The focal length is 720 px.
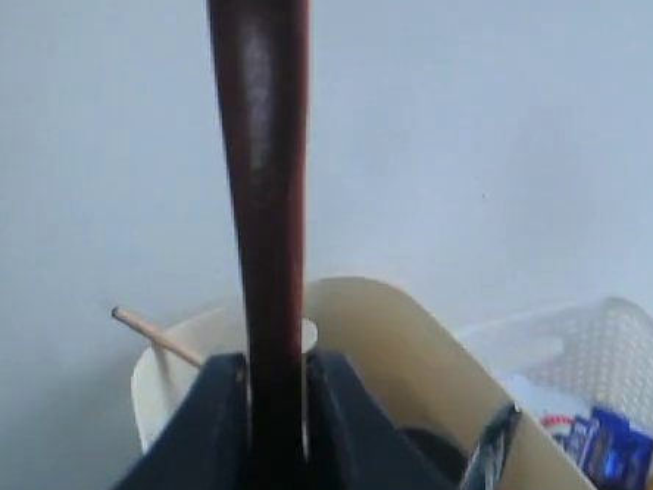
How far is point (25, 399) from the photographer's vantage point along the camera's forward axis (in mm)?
440

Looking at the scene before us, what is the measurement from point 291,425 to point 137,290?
348 mm

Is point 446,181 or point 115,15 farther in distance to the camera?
point 446,181

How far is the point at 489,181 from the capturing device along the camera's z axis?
0.495 metres

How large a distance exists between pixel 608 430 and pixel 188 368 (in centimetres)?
25.9

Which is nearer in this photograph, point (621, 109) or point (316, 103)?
point (316, 103)

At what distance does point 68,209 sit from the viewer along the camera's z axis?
386 mm

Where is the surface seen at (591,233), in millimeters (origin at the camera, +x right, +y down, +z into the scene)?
(196, -9, 559)

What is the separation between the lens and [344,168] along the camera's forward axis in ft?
1.455

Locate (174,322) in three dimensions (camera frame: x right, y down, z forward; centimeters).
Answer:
(-9.6, 4.9, 45.4)

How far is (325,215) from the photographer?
1.501ft

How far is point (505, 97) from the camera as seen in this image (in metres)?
0.461

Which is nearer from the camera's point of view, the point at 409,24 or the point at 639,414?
the point at 409,24

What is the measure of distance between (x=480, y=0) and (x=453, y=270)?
0.628 feet

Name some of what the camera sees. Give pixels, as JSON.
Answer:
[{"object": "dark wooden spoon", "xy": [259, 115]}]

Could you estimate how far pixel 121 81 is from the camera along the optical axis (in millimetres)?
360

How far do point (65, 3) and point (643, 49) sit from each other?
1.175 ft

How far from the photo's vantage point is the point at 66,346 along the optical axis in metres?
0.432
